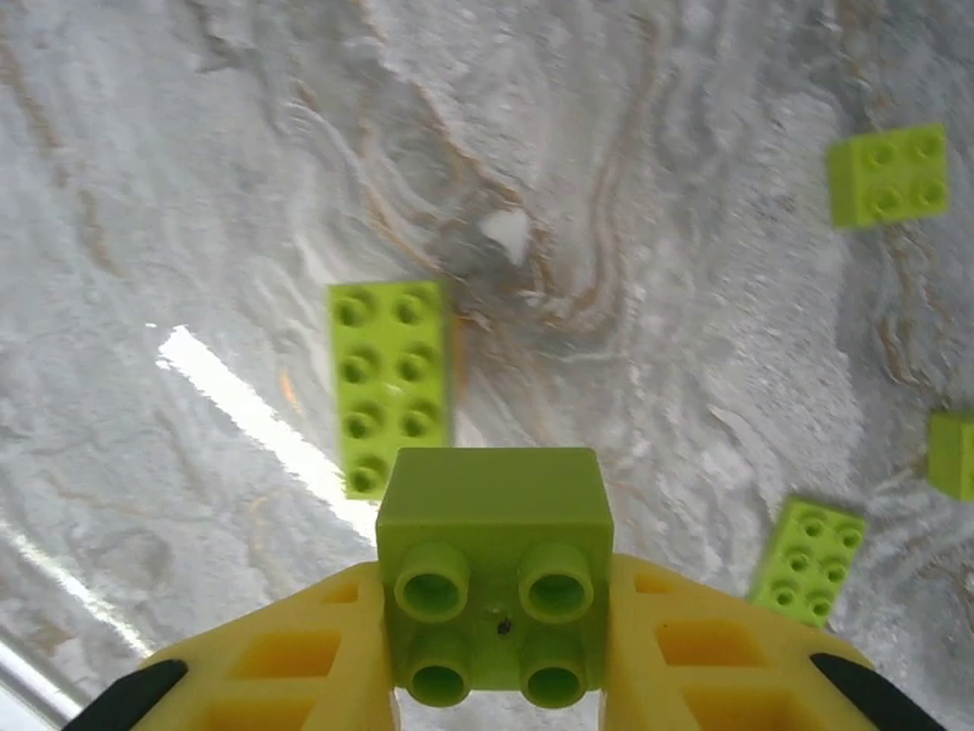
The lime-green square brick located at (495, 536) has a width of 3 centimeters.
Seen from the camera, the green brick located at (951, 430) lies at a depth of 23 centimeters.
